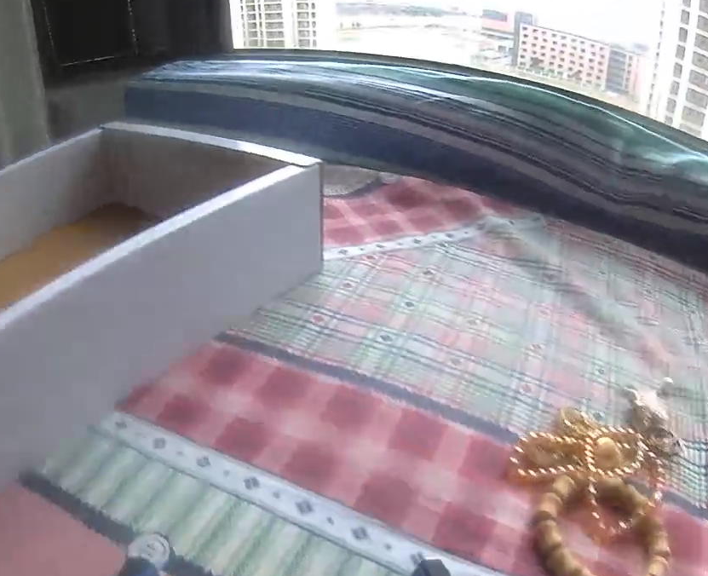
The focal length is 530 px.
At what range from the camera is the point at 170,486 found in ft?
0.836

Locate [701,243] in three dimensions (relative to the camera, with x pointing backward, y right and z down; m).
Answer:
(-0.485, 0.379, -0.076)

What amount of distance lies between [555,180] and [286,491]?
17.46 inches

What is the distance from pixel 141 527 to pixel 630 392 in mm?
334

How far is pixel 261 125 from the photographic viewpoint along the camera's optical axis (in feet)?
2.193

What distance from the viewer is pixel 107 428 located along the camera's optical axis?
0.942 feet

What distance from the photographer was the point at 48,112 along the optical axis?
0.828 m

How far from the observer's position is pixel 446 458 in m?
0.281

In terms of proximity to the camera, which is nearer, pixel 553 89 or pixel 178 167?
pixel 178 167

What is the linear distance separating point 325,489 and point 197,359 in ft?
0.451

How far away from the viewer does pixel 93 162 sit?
0.526m

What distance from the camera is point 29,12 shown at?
0.663 m

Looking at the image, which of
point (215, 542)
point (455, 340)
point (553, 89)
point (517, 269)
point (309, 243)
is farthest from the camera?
point (553, 89)

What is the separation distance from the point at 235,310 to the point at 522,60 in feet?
1.787

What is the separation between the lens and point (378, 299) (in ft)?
1.341

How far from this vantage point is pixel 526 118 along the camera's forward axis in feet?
1.763

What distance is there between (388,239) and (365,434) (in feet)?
0.788

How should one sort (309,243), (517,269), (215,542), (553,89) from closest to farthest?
(215,542)
(309,243)
(517,269)
(553,89)

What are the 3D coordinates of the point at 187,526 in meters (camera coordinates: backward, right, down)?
(-0.234, -0.084, 0.118)

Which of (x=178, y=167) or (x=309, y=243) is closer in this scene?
(x=309, y=243)

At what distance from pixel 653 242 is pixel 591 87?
0.249 m

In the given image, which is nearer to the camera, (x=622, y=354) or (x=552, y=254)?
(x=622, y=354)

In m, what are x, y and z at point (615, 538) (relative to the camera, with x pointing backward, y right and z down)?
(-0.239, 0.150, 0.125)
